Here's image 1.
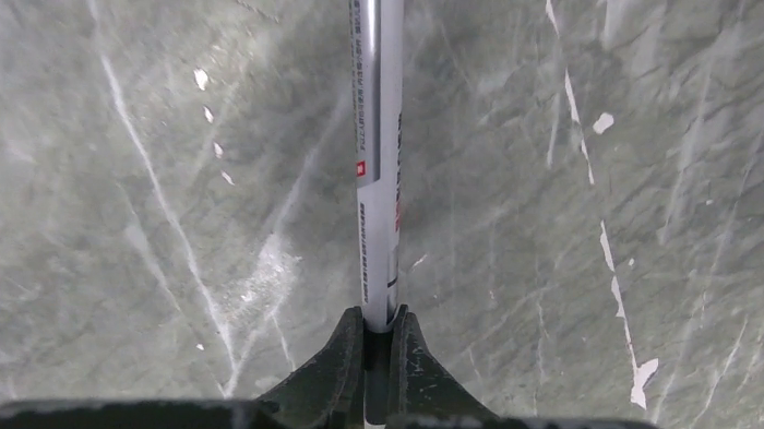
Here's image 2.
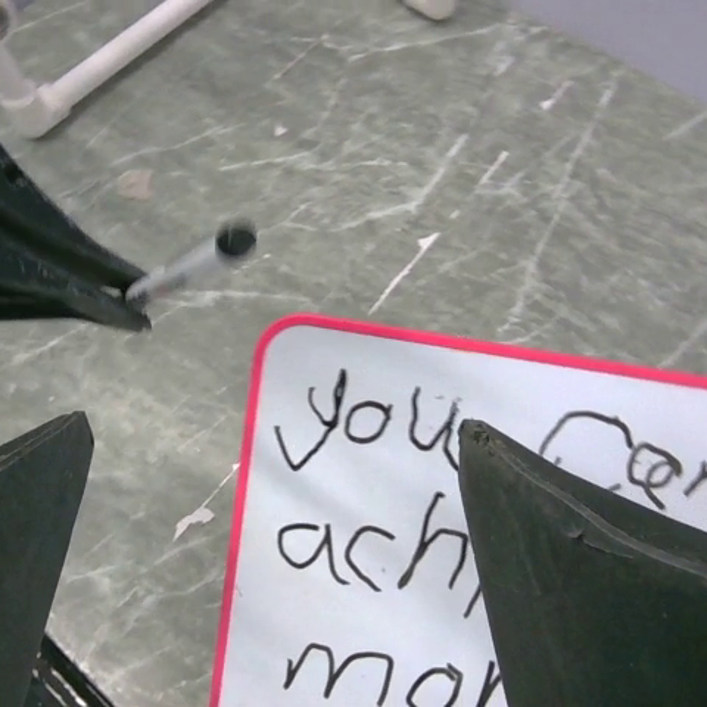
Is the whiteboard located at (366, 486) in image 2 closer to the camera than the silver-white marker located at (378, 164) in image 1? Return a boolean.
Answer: false
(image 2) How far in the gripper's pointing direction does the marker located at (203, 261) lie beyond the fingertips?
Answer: 0.06 meters
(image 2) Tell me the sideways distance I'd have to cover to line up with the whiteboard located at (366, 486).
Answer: right 0.04 meters
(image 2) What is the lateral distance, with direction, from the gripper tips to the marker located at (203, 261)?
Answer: left 0.02 meters
